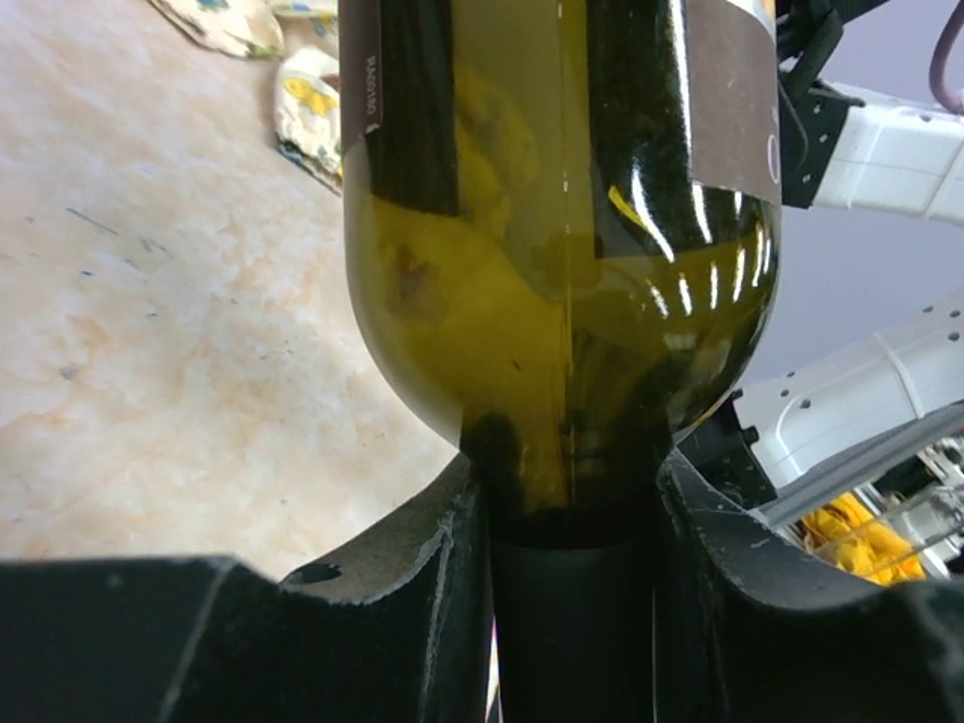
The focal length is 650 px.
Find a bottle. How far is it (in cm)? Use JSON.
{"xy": [562, 210], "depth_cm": 8.3}
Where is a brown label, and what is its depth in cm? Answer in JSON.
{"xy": [731, 30], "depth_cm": 9.2}
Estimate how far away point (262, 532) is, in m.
0.311
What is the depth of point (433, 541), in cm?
8.5
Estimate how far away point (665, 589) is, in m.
0.105
